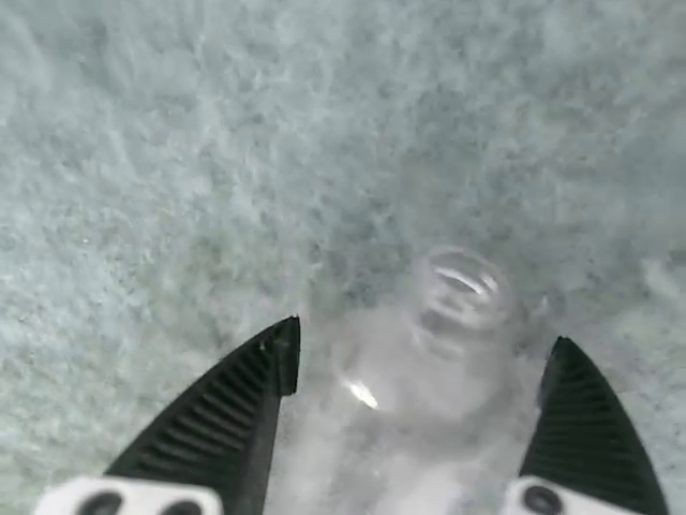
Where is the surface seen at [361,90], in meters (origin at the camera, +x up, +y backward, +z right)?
(0.036, -0.105, 0.002)

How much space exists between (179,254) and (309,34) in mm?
64

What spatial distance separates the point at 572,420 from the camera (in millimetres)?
90

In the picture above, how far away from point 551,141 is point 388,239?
4.3 centimetres

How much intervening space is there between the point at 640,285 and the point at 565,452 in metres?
0.059

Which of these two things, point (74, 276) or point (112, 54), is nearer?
point (112, 54)

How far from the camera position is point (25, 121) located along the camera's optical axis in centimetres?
11.4

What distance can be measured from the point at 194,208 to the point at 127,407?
0.077 metres

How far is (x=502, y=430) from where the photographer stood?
5.84 inches

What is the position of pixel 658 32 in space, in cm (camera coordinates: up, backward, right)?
(4.5, -9.6, 6.1)

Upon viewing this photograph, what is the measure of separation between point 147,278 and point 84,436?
7.2cm

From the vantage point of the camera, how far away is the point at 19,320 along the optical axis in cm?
14.3

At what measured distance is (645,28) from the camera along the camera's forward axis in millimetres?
96

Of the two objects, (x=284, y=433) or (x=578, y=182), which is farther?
(x=284, y=433)

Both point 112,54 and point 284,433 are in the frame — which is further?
point 284,433

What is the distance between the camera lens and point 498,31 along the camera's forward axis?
0.098 m

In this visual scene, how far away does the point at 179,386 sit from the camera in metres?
0.150

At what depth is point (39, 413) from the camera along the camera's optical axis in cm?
16.0

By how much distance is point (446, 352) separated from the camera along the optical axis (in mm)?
135

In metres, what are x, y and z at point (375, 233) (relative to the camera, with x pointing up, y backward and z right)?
(0.006, -0.121, 0.006)

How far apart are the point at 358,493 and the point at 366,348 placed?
6.2 cm
